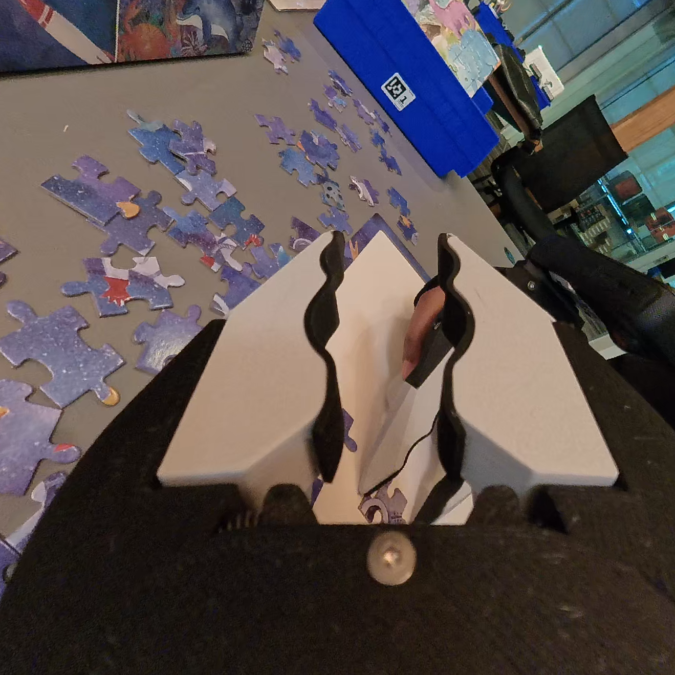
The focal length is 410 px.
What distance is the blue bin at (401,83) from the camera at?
Estimated at 48.9 cm.

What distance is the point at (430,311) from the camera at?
Estimated at 26.5 cm.

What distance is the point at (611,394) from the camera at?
Estimated at 7.2 cm.

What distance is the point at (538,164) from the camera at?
Estimated at 217.6 cm.

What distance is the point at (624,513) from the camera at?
Estimated at 5.8 cm.

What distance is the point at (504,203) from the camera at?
Estimated at 207.3 cm.

